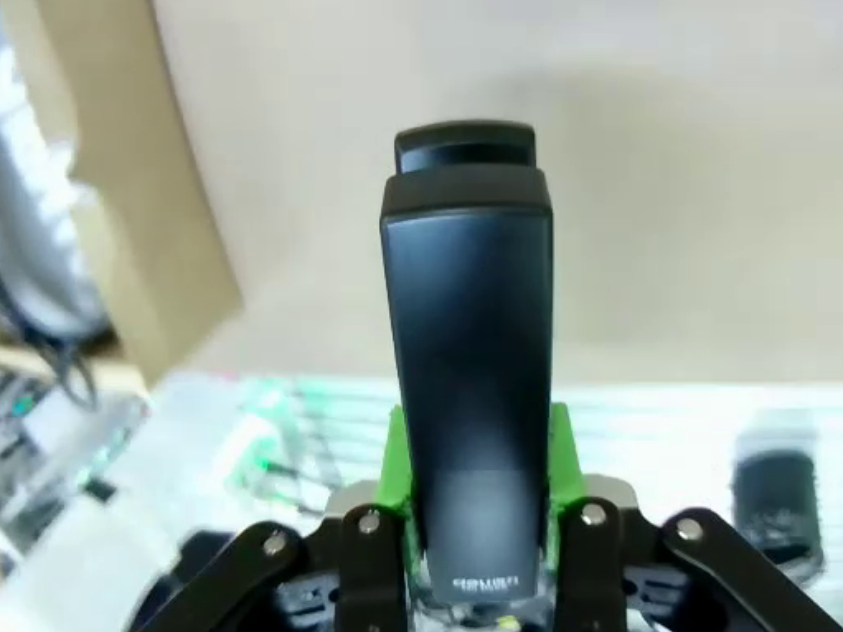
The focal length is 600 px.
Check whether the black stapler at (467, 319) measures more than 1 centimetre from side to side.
yep

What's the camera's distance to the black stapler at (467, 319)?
Its depth is about 0.104 metres.

